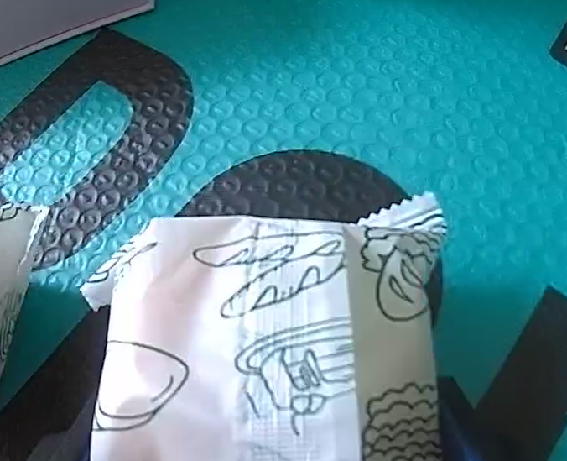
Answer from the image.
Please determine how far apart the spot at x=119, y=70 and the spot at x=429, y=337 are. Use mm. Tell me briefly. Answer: Looks like 156 millimetres.
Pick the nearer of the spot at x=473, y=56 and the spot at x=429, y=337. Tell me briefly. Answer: The spot at x=429, y=337 is nearer the lens.
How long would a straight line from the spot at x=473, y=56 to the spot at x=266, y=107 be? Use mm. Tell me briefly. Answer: Roughly 80 millimetres.
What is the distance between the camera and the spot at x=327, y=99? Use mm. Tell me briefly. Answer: Depth: 170 millimetres.
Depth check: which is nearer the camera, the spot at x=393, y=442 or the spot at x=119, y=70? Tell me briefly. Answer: The spot at x=393, y=442.
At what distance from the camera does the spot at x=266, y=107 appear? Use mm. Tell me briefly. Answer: It's about 172 millimetres away.
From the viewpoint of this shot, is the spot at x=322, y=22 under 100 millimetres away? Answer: Nope
